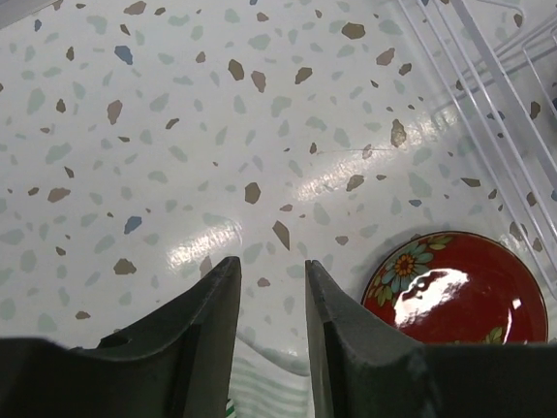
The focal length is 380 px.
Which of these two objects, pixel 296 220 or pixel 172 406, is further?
pixel 296 220

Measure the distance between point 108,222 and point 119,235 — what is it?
15 mm

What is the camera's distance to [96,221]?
34.1cm

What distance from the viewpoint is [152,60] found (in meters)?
0.34

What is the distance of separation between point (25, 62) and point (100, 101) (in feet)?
0.26

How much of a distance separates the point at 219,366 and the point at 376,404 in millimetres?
67

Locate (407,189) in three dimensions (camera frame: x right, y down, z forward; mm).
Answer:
(115, -17, 333)

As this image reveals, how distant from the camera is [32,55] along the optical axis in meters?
0.35

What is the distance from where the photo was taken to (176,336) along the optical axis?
0.07 m

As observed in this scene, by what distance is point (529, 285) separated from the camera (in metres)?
0.31

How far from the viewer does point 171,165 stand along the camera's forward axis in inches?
13.40

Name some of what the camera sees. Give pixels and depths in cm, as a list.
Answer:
- table [219, 113]: 34.0 cm

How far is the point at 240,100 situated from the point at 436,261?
0.22 m

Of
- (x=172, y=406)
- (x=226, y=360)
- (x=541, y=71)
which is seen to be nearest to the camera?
(x=172, y=406)

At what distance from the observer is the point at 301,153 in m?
0.34

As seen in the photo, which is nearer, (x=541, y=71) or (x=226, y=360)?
(x=226, y=360)

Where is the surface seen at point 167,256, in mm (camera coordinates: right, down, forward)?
(-98, 42, 338)

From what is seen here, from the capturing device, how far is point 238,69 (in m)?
0.34
